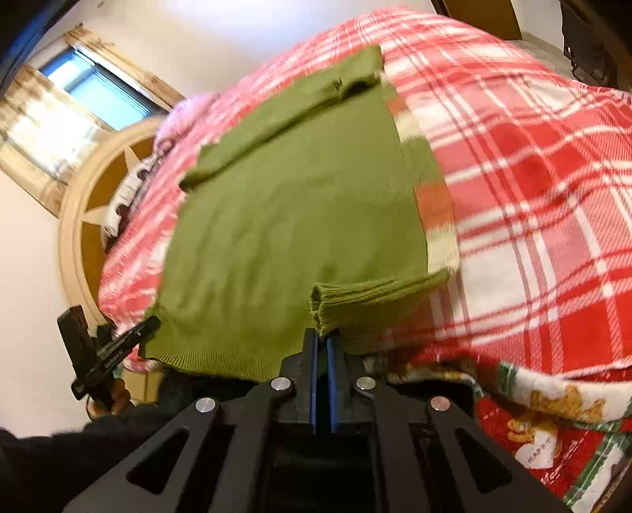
Can you tell how far the spot at (182, 95) is from the camera in centimeters? Tell me briefly.
Close to 153.5 cm.
The spot at (229, 124) and the spot at (158, 108): which of them is farther from the lens? Tell me briefly.
That's the spot at (158, 108).
What's the depth to the spot at (289, 297) in centimeters? Tell me briefly.
That's 20.1 cm.
